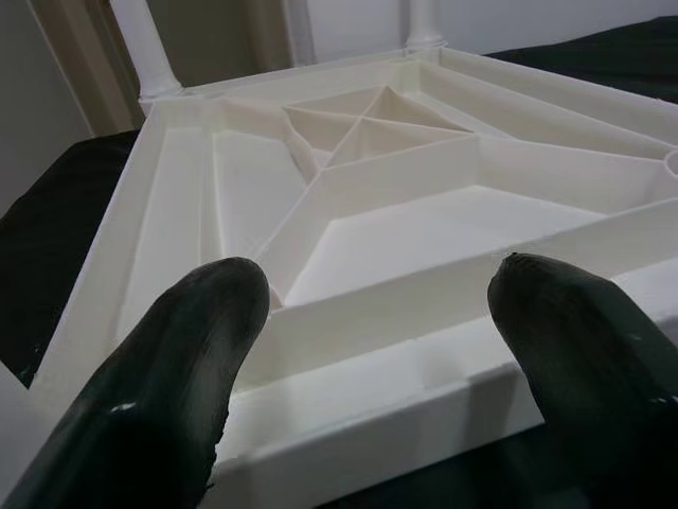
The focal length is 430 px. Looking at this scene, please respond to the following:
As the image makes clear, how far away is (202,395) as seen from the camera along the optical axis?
67mm

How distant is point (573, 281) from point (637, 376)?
0.020m

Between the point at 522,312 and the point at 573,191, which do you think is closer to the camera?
the point at 522,312

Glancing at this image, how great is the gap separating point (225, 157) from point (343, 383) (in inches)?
10.45

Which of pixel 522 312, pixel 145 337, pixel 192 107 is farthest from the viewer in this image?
pixel 192 107

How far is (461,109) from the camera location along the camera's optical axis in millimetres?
391

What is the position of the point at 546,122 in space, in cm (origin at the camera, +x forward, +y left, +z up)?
(29.7, -14.4, 8.9)

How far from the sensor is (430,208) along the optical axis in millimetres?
261

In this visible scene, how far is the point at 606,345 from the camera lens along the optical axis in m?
0.064

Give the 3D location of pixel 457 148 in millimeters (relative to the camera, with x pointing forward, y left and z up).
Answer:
(265, -73, 63)

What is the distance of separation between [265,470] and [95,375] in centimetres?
5.4

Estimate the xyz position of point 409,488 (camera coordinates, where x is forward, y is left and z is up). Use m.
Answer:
(0.119, -0.020, -0.066)

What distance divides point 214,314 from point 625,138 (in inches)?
10.21

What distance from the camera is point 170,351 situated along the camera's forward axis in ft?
0.209

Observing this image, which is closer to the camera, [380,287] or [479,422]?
[479,422]

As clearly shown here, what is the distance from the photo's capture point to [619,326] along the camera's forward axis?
6.4cm

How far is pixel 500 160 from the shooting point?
259 millimetres

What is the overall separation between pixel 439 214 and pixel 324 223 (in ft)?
0.221

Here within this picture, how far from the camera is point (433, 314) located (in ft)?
0.495

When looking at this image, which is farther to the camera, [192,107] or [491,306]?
[192,107]

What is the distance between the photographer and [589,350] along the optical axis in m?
0.067

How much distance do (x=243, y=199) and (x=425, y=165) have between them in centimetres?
11.6

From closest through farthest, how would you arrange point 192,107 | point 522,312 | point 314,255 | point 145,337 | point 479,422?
point 145,337 < point 522,312 < point 479,422 < point 314,255 < point 192,107
